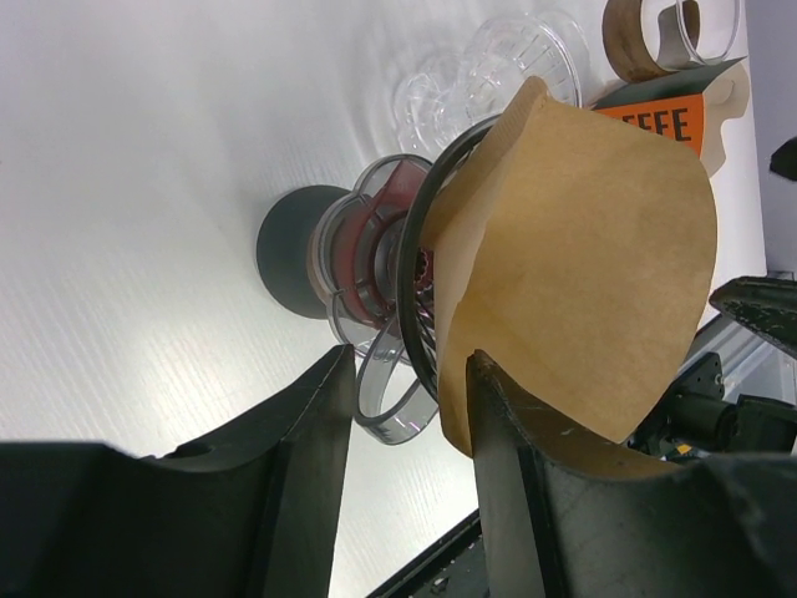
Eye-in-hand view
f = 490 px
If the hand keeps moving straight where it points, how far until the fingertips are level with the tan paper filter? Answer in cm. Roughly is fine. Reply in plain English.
The tan paper filter is 3 cm ahead.
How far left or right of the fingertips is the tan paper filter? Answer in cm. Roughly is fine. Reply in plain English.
Roughly 7 cm to the right for the tan paper filter.
